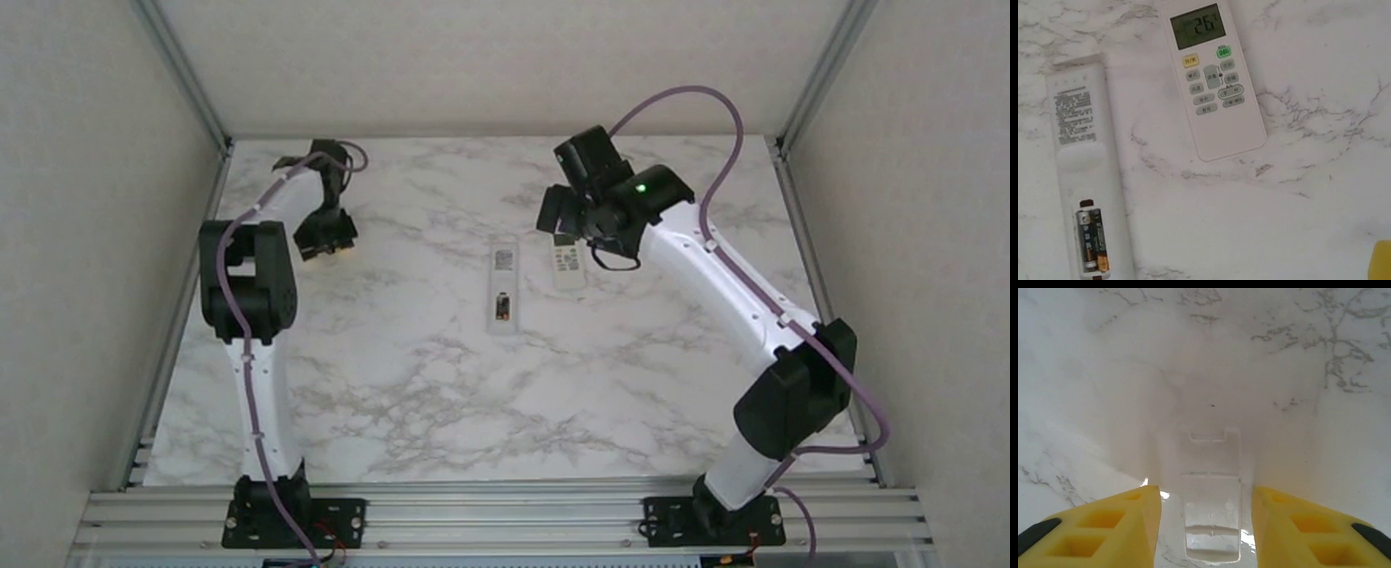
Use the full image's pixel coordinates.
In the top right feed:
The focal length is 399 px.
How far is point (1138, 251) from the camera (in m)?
0.314
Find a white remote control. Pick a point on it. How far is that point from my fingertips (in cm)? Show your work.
Where the fingertips would meet: at (1184, 259), depth ≈ 9.3 cm
White remote control: at (1089, 173), depth ≈ 30.8 cm
Ahead = object depth − fingertip depth = 30.8 − 9.3 = 21.5 cm
Right of the fingertips ≈ -7.2 cm
Down from the fingertips ≈ 1.7 cm
Distance = √(ahead² + right² + down²) = √(21.5² + (-7.2)² + 1.7²) = 22.7 cm
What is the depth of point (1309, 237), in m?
0.289
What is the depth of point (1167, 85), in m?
0.322
